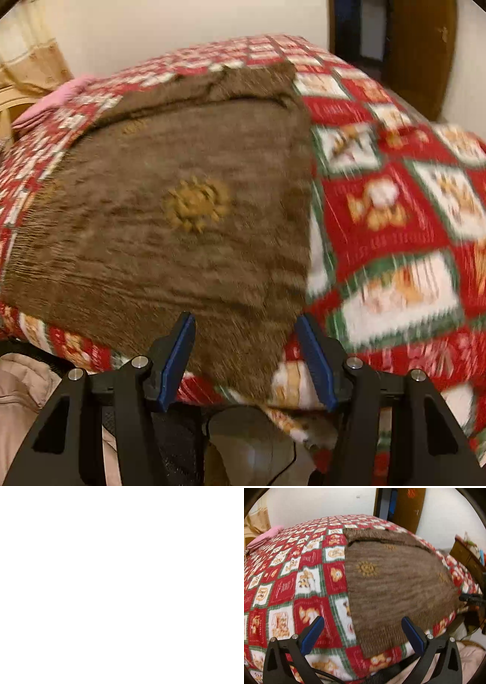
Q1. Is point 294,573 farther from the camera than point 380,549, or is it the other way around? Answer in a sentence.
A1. The more distant is point 380,549.

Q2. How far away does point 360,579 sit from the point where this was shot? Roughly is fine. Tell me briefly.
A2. Depth: 20 centimeters.

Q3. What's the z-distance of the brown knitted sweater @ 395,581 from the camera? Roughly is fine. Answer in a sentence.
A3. The depth is 20 centimeters.

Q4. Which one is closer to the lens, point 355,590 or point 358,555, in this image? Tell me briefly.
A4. Point 355,590.

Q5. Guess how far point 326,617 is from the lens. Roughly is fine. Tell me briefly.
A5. 14 centimeters or so.

